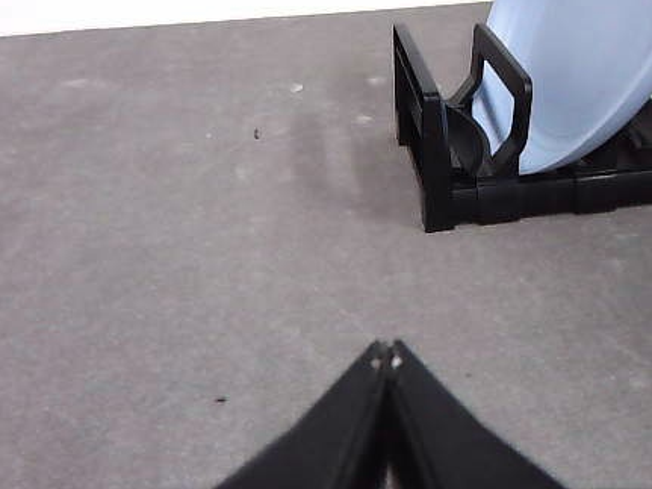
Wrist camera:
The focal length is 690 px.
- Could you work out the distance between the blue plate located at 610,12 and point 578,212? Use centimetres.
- Around 11.0cm
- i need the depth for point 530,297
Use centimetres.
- Around 31.4cm
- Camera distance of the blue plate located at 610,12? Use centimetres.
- Around 36.0cm
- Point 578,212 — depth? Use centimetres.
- Around 36.5cm
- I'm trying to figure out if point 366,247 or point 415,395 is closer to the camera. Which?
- Point 415,395
